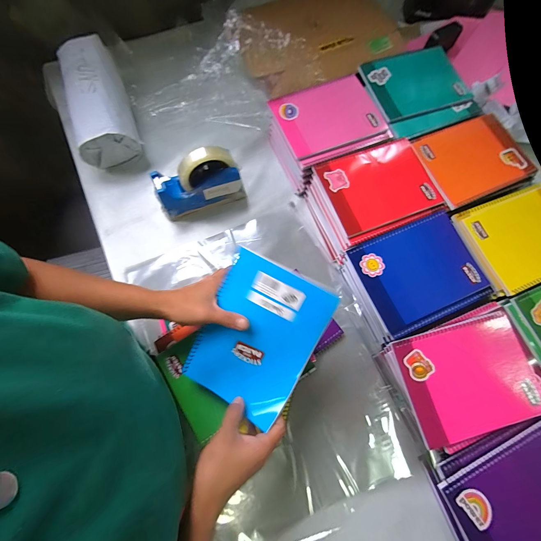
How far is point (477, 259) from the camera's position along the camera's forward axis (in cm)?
45.0

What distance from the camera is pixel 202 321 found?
331mm

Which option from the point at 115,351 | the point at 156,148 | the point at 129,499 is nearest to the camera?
the point at 129,499

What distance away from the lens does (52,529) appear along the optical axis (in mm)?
148

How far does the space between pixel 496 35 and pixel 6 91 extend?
4.299ft

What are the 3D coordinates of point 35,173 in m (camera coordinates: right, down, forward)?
(-0.880, -0.365, 0.982)

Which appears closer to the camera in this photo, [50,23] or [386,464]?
[386,464]

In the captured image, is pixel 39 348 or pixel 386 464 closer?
pixel 39 348

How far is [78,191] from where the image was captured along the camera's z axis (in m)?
1.11

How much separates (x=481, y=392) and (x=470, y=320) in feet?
0.34

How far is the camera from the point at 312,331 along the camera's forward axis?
0.34 meters

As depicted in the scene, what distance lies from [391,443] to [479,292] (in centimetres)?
28.2

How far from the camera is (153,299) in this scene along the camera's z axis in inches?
13.09

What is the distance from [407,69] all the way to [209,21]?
503 mm

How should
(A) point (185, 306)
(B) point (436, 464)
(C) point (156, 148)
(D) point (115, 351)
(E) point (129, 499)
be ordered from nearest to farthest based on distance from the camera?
(E) point (129, 499) → (D) point (115, 351) → (A) point (185, 306) → (B) point (436, 464) → (C) point (156, 148)

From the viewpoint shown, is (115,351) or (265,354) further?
(265,354)

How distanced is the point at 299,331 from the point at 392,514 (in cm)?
32.4

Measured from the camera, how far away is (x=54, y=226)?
1.20 metres

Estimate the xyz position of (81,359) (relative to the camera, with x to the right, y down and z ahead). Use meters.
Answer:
(-0.155, 0.073, 0.216)

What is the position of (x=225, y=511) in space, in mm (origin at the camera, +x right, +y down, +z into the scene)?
(-67, 361, 393)

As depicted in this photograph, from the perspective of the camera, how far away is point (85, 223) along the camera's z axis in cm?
124.7

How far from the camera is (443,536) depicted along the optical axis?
1.256 feet

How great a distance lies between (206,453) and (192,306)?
0.16 m
